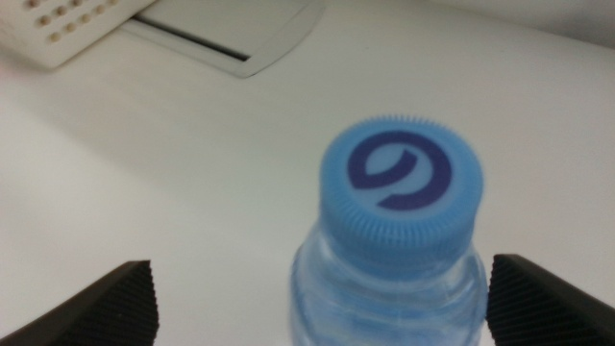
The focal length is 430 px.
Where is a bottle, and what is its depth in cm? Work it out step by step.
Pixel: (389, 282)
Edges: (311, 231), (472, 231)
Span in the image = 472 − 311 = 161 px
True span ≈ 9.0 cm
Distance from the camera = focal length × true span / span in the image = 430 × 9.0 / 161 = 24.0 cm
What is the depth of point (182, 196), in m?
0.279
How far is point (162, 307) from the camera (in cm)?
23.3
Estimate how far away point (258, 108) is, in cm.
32.6
